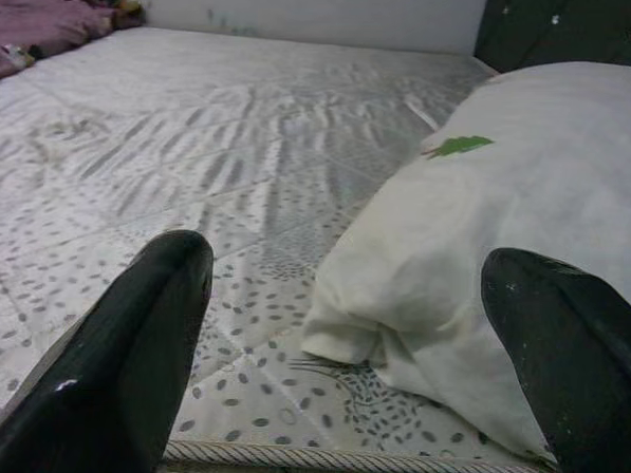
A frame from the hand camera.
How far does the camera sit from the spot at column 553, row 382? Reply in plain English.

Approximately 7.7 cm.

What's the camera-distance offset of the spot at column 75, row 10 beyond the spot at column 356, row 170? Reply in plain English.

56.2 cm behind.

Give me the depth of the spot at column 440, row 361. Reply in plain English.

25.1 cm or so.

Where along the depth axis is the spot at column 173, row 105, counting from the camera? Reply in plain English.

About 72.3 cm.

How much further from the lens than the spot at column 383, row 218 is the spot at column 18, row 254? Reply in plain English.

Around 8.3 cm deeper.

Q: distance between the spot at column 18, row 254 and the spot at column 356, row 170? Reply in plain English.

38.2 cm or so.

